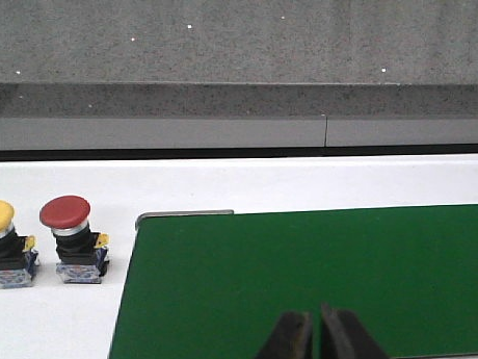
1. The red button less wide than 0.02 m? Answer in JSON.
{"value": false}
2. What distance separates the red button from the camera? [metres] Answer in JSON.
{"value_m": 0.413}
